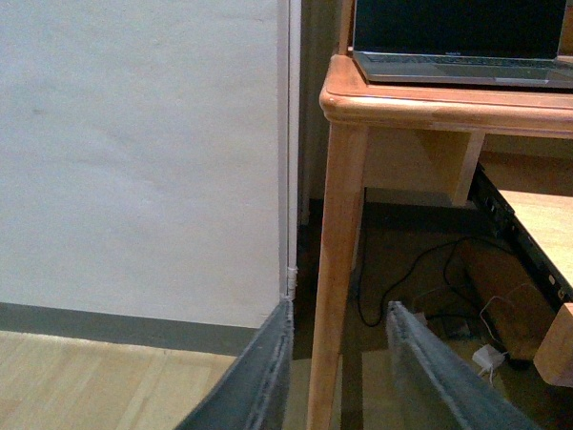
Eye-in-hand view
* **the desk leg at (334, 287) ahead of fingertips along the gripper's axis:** 11.7in.
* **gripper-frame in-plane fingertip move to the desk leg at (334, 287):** Right by 1.1in, down by 8.8in.
